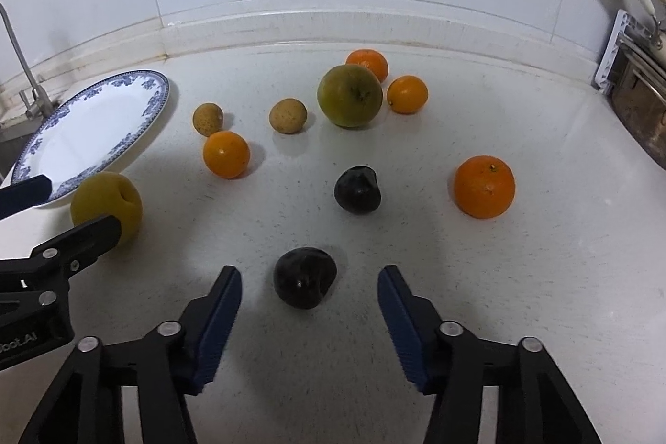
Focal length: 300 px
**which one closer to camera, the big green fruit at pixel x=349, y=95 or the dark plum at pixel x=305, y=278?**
The dark plum

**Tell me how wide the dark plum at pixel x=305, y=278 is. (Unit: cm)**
2.8 cm

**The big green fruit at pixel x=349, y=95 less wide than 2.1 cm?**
No

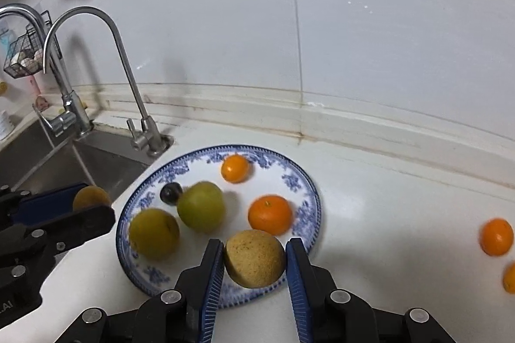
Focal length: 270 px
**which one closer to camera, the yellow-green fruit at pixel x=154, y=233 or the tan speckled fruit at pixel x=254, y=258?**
The tan speckled fruit

